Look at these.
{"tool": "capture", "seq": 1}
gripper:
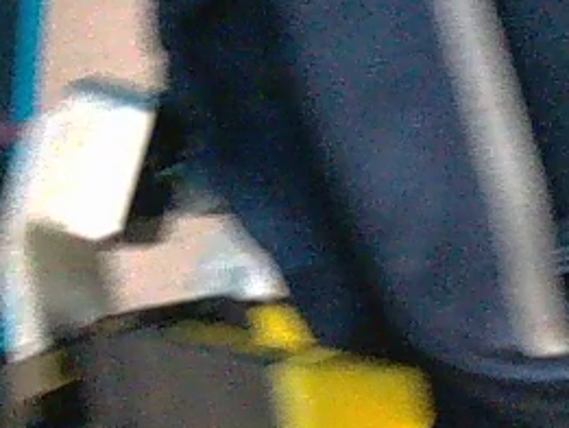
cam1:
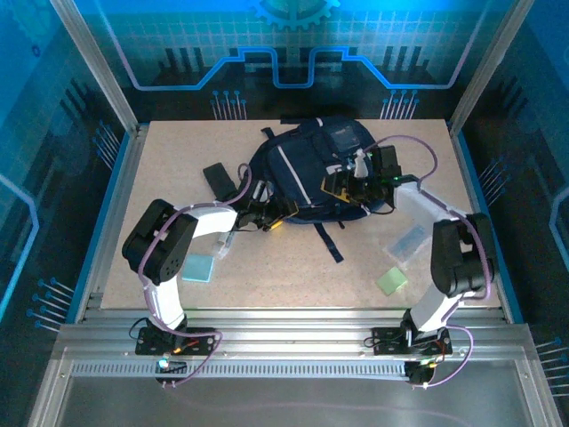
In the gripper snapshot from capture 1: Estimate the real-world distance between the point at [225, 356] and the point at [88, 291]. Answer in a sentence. The actual distance between the point at [225, 356] and the point at [88, 291] is close to 2.9 inches.
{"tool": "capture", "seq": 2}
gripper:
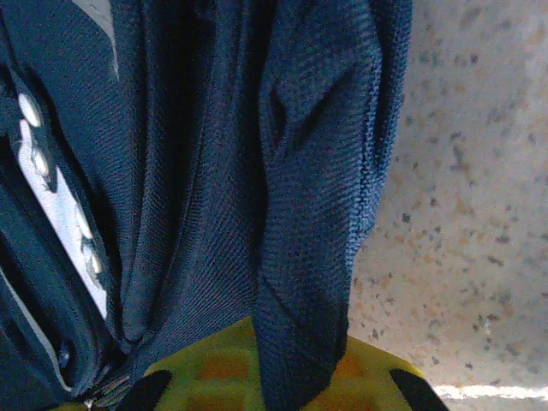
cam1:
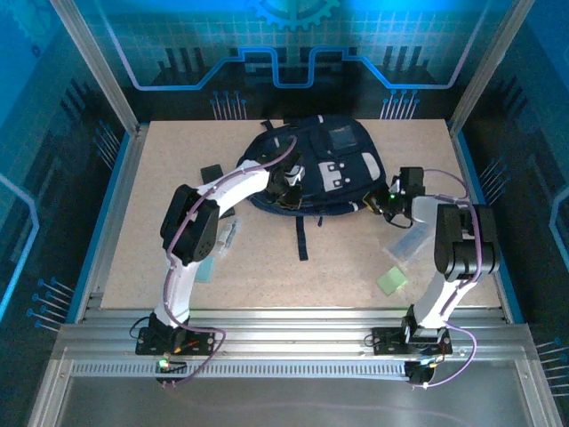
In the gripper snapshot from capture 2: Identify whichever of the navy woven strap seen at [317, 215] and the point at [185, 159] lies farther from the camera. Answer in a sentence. Of the navy woven strap seen at [317, 215] and the point at [185, 159], the more remote from the camera is the point at [185, 159].
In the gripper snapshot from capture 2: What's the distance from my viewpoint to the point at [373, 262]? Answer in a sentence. In camera coordinates, the point at [373, 262] has a depth of 4.0 inches.
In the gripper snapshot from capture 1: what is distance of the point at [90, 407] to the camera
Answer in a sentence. Looking through the camera, the point at [90, 407] is about 9.0 inches away.
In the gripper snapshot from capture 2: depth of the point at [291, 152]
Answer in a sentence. The depth of the point at [291, 152] is 2.8 inches.
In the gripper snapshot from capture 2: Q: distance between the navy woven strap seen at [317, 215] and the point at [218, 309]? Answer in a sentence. Taking depth into account, the navy woven strap seen at [317, 215] and the point at [218, 309] are 2.3 inches apart.
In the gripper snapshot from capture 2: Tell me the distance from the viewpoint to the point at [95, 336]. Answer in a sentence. The distance from the camera to the point at [95, 336] is 7.3 inches.
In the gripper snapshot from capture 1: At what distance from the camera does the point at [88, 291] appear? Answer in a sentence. Seen from the camera, the point at [88, 291] lies at a depth of 9.9 inches.
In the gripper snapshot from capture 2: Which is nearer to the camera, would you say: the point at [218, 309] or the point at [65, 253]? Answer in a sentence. Between the point at [65, 253] and the point at [218, 309], the nearer to the camera turns out to be the point at [218, 309].
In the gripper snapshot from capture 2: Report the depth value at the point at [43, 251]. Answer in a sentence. Seen from the camera, the point at [43, 251] lies at a depth of 7.4 inches.
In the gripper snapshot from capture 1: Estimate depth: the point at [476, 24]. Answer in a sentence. In camera coordinates, the point at [476, 24] has a depth of 7.1 inches.
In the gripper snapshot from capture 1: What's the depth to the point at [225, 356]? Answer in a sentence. From where the picture was taken, the point at [225, 356] is about 7.6 inches away.
